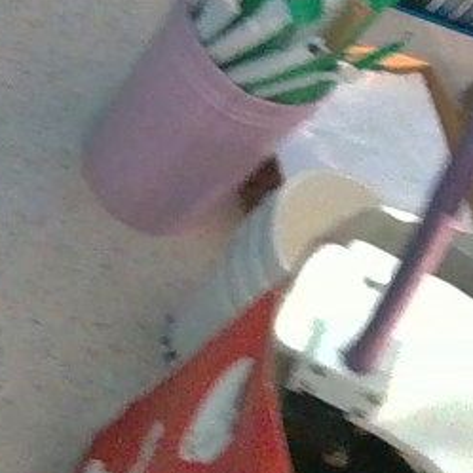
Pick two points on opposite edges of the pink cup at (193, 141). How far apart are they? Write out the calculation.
Physical size: about 9.2 cm
Opposite edges: (127, 82), (241, 184)
Apparent size = sqrt((241 - 127)^2 + (184 - 82)^2) = 153 px
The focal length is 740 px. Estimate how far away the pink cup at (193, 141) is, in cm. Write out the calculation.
Depth = focal length * physical size / apparent size = 740 * 9.2 / 153 = 44.5 cm
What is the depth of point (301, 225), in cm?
35.9
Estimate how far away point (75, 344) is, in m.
0.426
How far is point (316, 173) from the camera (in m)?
0.375
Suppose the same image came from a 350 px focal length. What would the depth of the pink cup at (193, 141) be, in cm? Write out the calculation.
Depth = focal length * physical size / apparent size = 350 * 9.2 / 153 = 21.0 cm
